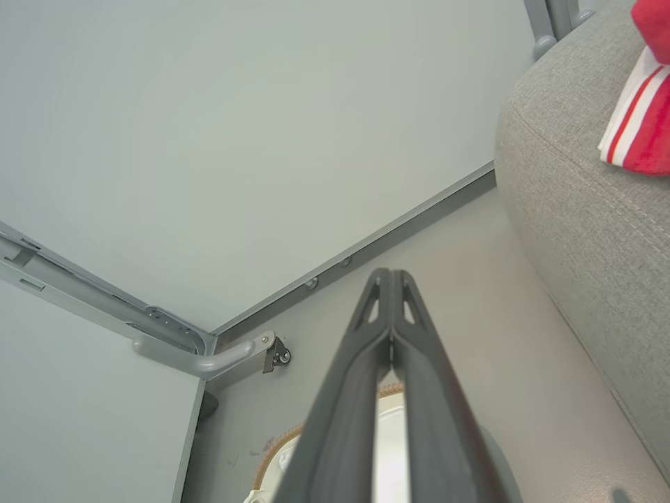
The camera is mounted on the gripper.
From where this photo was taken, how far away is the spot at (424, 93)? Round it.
56 cm
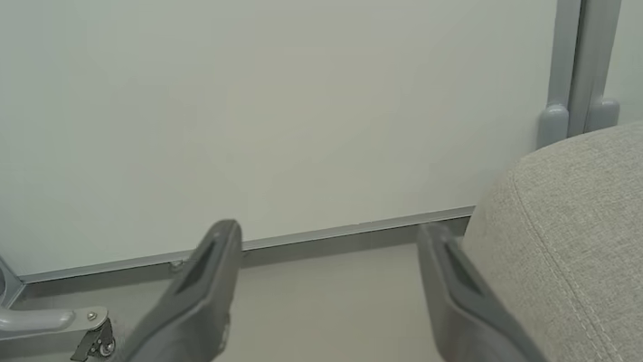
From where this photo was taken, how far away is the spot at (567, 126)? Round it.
65 cm
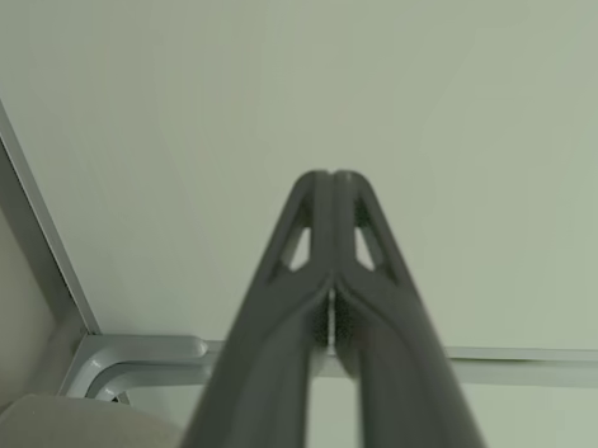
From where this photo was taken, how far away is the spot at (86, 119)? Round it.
69 cm
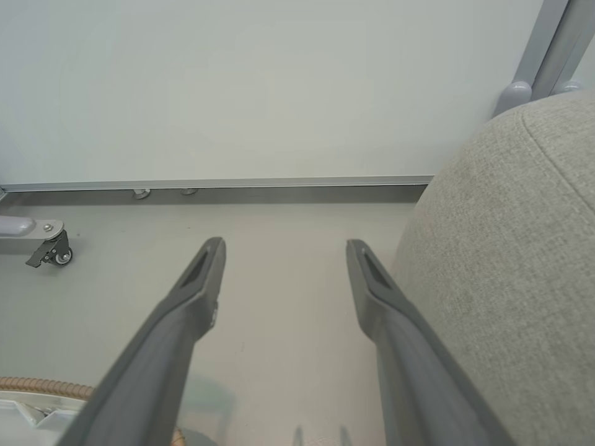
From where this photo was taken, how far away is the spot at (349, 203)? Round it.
61 cm
